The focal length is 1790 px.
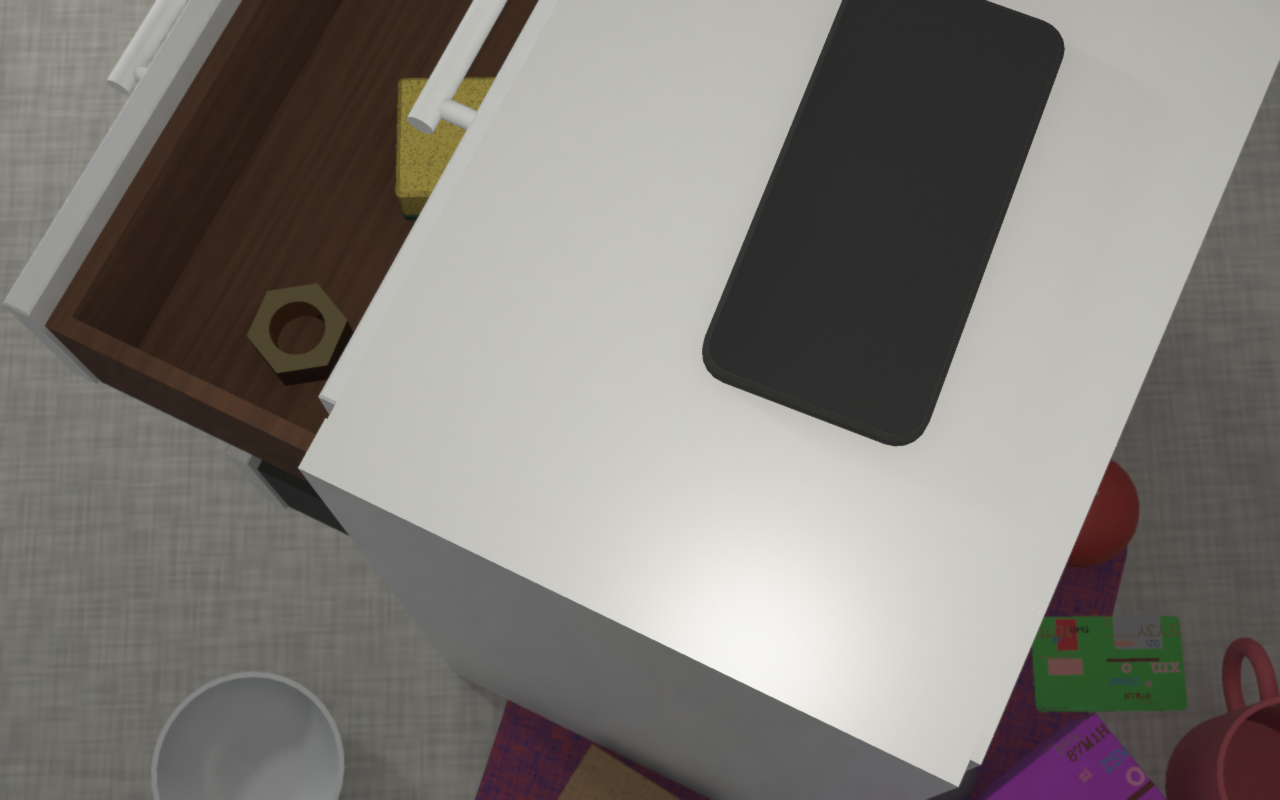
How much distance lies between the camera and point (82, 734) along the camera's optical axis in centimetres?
101.0

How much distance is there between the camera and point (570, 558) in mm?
542

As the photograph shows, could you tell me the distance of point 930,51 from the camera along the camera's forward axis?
58.0 cm

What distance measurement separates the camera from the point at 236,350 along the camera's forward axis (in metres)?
0.80

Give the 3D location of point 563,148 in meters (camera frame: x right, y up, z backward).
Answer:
(-0.025, 0.082, -0.580)

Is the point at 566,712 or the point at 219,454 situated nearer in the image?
the point at 566,712

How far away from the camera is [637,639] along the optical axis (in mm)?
551

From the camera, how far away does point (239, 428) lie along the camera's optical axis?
737mm

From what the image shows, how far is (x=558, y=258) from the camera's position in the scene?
56.9 centimetres

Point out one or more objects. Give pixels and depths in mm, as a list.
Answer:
- card (1109, 664): 1020 mm
- mug (1246, 746): 1006 mm

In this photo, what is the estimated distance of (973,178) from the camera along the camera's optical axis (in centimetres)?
56.8

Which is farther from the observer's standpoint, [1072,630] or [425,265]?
[1072,630]

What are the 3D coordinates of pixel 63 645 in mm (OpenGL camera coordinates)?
(-331, -141, -1024)

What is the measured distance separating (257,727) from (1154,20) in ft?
2.12

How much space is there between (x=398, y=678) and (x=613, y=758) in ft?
0.46

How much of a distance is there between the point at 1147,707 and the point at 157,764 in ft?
1.81

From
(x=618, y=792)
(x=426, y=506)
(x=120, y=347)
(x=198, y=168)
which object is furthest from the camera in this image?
(x=618, y=792)

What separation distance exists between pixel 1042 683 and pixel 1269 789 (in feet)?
0.45
